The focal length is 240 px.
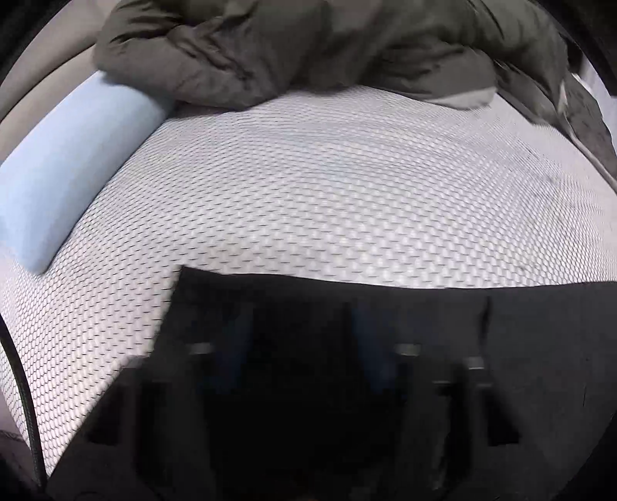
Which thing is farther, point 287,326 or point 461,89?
point 461,89

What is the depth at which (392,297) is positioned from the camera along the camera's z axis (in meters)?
0.13

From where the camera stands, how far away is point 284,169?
0.712 feet

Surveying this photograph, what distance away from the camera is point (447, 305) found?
0.418ft

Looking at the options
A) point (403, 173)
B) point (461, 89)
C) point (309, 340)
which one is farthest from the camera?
point (461, 89)

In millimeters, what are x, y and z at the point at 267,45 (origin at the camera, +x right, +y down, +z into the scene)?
(-53, -316, 268)

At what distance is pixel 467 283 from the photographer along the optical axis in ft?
0.44

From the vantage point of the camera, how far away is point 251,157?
23.4 cm

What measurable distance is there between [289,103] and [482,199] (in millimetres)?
280

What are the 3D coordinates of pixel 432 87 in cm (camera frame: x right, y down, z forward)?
(22.1, -27.0, 28.6)

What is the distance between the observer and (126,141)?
277 mm

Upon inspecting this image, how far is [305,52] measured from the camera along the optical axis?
27.8 centimetres

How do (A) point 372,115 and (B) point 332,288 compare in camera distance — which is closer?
(B) point 332,288

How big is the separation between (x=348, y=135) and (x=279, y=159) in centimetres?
8.5

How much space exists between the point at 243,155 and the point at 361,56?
264 millimetres

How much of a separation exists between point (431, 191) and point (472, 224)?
0.157 feet

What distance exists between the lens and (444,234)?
0.16 m
